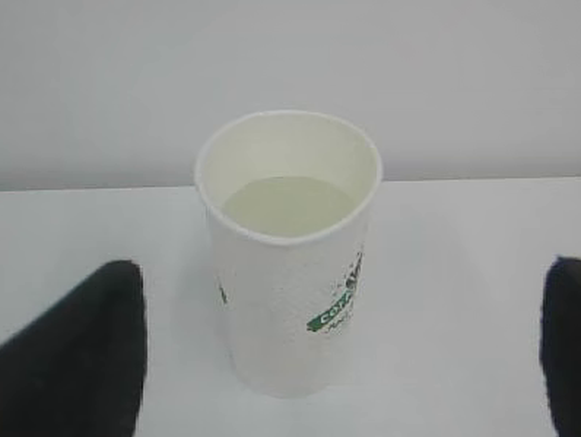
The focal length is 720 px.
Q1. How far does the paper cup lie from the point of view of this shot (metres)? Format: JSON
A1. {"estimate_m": 0.286}

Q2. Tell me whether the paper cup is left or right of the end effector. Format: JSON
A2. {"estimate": "left"}

